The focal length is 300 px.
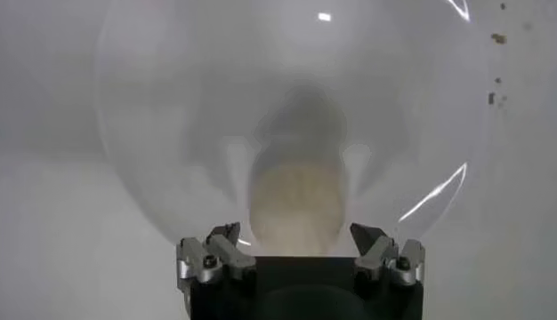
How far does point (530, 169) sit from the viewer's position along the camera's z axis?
27.9cm

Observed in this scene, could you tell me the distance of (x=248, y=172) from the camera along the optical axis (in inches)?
10.01

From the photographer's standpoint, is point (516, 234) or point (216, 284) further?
point (516, 234)

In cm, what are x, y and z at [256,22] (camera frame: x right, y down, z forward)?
(-1.8, -11.4, 24.5)

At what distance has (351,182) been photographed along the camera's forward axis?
10.31 inches

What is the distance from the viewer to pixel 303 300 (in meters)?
0.130

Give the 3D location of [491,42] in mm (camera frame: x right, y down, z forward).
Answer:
(197, -109, 268)

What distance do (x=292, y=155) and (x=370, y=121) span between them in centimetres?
7.6

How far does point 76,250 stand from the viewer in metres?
0.245

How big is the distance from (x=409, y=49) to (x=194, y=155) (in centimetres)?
20.8

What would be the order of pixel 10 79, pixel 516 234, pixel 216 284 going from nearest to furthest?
pixel 216 284 < pixel 10 79 < pixel 516 234

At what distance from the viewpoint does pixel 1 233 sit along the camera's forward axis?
0.239 m

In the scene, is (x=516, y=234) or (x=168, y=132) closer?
(x=168, y=132)

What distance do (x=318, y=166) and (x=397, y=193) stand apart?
78 mm

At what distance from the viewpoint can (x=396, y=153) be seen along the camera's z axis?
0.264m

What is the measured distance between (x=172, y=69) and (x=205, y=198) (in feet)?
0.359

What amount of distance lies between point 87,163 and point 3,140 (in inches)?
2.56

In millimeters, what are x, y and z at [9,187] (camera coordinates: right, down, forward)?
(-216, 22, 238)

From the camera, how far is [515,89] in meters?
0.273

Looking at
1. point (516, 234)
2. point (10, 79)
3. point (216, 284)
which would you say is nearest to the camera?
point (216, 284)

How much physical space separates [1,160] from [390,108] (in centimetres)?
32.4

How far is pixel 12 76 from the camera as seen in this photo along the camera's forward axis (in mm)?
234
